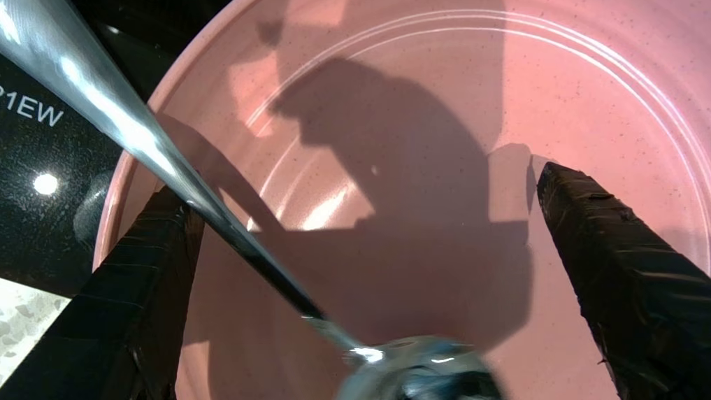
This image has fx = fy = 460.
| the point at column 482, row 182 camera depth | 14.2 centimeters |
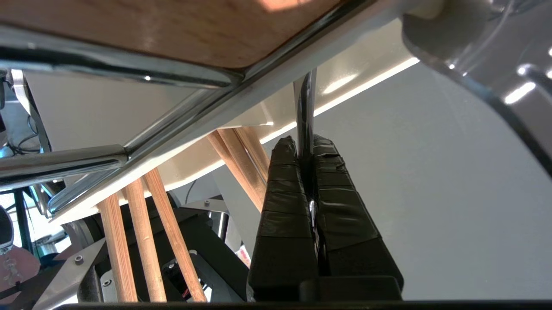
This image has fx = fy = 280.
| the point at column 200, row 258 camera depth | 43.2 centimeters |
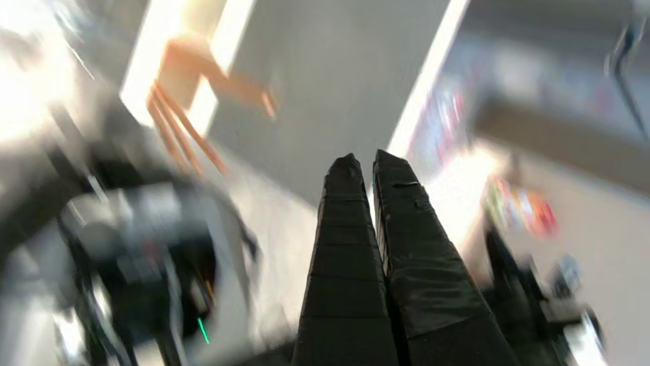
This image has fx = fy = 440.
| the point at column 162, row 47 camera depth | 44.8 centimeters |
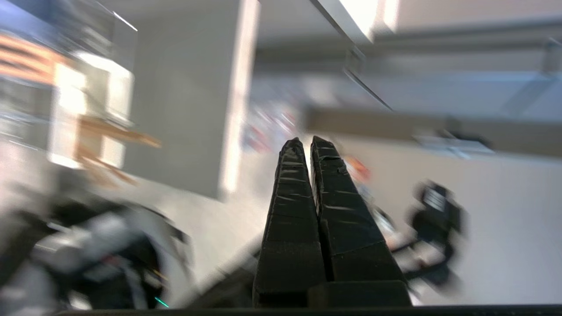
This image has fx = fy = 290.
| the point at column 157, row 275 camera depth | 93.5 centimeters |
